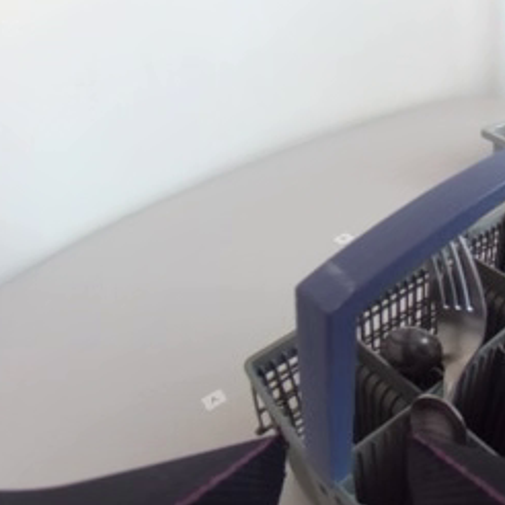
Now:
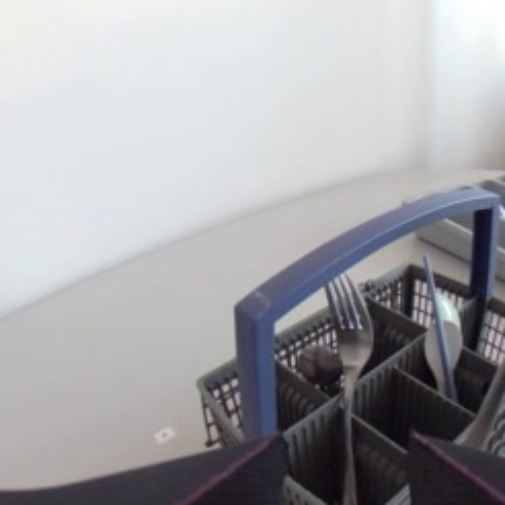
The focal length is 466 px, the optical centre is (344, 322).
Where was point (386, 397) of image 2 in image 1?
[486, 385]
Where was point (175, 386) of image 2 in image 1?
[227, 349]
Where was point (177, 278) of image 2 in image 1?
[230, 219]
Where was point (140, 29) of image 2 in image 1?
out of view
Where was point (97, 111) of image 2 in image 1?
[131, 43]
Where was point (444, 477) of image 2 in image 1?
on the gripper
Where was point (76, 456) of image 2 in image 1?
[115, 434]
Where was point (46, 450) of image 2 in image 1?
[81, 426]
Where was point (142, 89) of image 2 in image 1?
[182, 16]
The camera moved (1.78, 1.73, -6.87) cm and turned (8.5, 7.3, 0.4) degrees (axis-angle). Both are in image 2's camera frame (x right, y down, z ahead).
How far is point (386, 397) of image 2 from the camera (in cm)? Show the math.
Same point in image 1: (486, 385)
Lens distortion: too large to triangulate
Depth ≈ 30.5 cm
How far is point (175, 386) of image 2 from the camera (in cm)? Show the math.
Same point in image 1: (227, 349)
Lens distortion: too large to triangulate
Depth ≈ 45.2 cm
